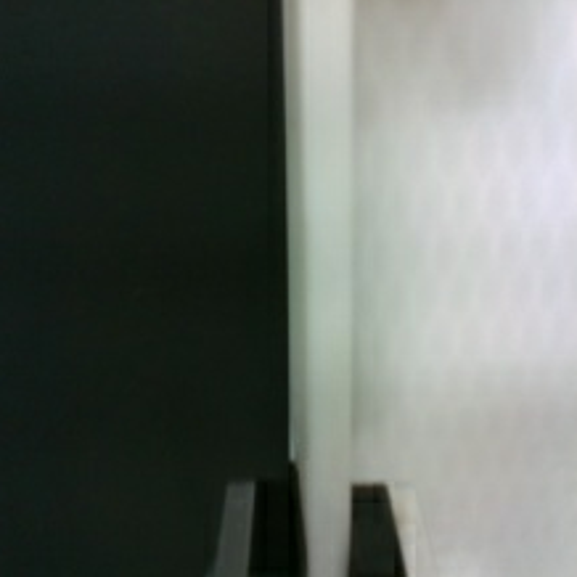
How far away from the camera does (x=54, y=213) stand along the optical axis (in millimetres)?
118

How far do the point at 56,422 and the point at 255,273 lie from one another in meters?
0.068

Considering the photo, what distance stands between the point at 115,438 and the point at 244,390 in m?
0.042

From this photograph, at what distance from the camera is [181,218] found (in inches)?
4.53

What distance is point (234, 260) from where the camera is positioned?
11.6 centimetres

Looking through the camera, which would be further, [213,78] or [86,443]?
[86,443]

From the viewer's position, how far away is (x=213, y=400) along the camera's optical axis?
12.4 cm

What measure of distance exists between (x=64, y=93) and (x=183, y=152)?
32 millimetres

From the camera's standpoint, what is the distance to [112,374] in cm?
12.6

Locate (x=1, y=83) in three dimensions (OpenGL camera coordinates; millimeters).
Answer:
(-76, 31, -111)

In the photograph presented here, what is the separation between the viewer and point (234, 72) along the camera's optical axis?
4.21 inches

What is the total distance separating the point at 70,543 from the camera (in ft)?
0.453

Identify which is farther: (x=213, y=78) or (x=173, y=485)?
(x=173, y=485)

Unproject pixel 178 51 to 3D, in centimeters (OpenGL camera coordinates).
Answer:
(-2.8, 3.4, -10.7)

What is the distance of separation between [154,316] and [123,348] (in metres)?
0.012

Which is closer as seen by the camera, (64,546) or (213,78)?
(213,78)

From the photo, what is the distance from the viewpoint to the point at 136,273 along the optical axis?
0.391 ft

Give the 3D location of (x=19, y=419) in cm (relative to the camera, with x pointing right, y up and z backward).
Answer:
(-8.3, -2.3, -13.0)

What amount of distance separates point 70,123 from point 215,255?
0.043 metres

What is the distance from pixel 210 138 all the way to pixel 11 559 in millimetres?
108

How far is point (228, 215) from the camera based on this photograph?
114 millimetres
